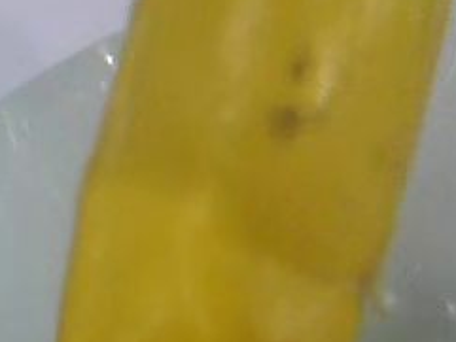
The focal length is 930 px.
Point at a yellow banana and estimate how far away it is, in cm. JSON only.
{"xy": [250, 165], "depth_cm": 9.5}
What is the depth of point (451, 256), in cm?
19.7
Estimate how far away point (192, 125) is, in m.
0.096
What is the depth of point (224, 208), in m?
0.095
